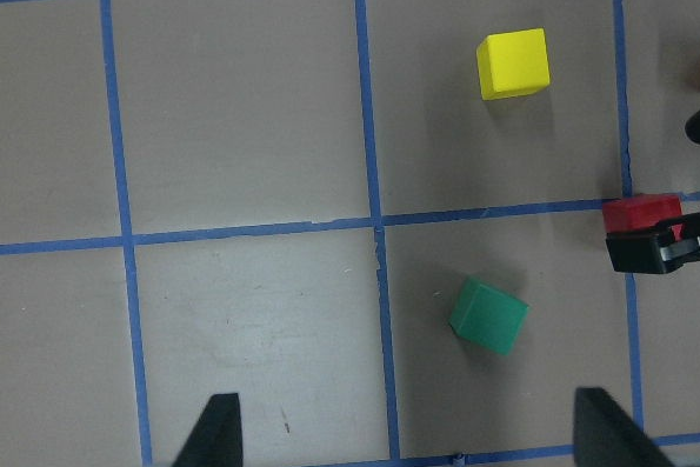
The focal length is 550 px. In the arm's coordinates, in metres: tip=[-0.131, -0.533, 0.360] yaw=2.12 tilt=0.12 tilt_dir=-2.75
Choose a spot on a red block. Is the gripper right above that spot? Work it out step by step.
Red block: at (633, 213)
Spot straight below the gripper: (370, 269)
Gap right in the picture ≈ 0.227 m
Gap up in the picture ≈ 0.050 m
Picture right, in the arm's axes = (cos(yaw), sin(yaw)) = (cos(2.12), sin(2.12)) = (-0.522, 0.853)
Picture up, in the arm's axes = (-sin(yaw), cos(yaw)) = (-0.853, -0.522)
Move = gap right × picture right + gap up × picture up = 0.227 × (-0.522, 0.853) + 0.050 × (-0.853, -0.522) = (-0.161, 0.168) m
Goal = tip + move = (-0.131, -0.533) + (-0.161, 0.168) = (-0.292, -0.365) m
Length of the move = √((-0.161)² + 0.168²) = 0.233 m
Lined up (within 0.02 m)? 0.233 ≥ 0.02, so no
